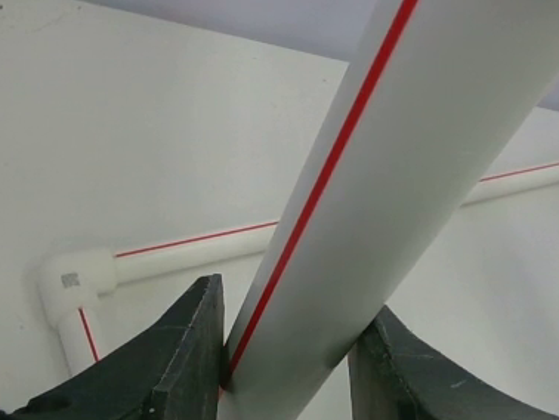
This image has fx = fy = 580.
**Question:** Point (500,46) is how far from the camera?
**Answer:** 6.9 cm

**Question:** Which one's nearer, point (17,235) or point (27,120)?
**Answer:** point (17,235)

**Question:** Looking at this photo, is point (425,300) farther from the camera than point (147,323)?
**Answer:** yes

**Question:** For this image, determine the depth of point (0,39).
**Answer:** 55.3 cm

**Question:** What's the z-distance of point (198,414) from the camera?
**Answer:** 10.6 cm

